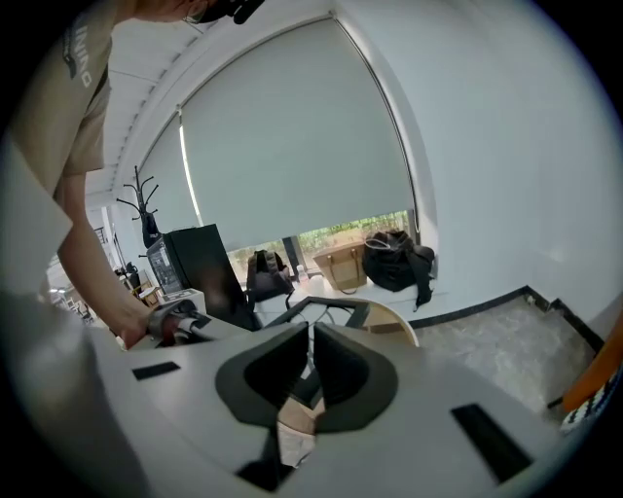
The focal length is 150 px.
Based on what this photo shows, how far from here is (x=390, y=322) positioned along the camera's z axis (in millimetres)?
512

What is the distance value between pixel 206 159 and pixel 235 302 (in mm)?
1206

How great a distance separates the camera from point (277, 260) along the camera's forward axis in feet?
3.683

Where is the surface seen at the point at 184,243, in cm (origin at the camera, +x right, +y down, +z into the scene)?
(-71.3, -2.9, 66.3)

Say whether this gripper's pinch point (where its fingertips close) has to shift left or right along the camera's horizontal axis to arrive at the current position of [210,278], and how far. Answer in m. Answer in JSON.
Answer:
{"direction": "left", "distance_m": 0.627}

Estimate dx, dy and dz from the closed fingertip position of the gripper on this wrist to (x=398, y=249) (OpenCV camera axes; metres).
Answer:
(0.427, -0.050, 0.553)

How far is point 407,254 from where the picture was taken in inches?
25.67

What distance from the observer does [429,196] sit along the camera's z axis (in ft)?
1.947

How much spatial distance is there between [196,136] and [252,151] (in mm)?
739

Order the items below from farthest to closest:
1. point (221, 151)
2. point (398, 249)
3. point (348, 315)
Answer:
1. point (221, 151)
2. point (398, 249)
3. point (348, 315)

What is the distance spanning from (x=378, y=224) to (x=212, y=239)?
122.1 centimetres

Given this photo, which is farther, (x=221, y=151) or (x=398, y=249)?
(x=221, y=151)

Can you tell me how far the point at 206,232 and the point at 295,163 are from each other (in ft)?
2.362

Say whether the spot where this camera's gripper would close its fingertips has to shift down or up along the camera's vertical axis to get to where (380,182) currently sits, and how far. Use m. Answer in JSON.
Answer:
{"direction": "up", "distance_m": 0.439}

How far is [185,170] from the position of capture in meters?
1.069

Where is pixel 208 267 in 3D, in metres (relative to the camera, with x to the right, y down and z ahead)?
(-0.645, 0.119, 0.796)

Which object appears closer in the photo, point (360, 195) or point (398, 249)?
point (398, 249)

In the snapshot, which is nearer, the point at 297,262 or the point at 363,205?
the point at 363,205

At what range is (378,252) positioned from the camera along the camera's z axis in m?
0.674

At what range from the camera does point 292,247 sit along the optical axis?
1.076m

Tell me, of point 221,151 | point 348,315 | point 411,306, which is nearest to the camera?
point 348,315

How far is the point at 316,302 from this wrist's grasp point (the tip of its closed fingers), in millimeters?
120

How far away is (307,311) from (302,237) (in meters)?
0.968

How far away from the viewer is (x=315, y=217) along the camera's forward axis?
918mm

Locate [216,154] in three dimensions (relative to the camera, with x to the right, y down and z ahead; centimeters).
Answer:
(-77.9, -76.9, 94.2)

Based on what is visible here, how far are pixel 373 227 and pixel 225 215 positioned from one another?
1.223 meters

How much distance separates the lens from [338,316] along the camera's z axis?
0.592ft
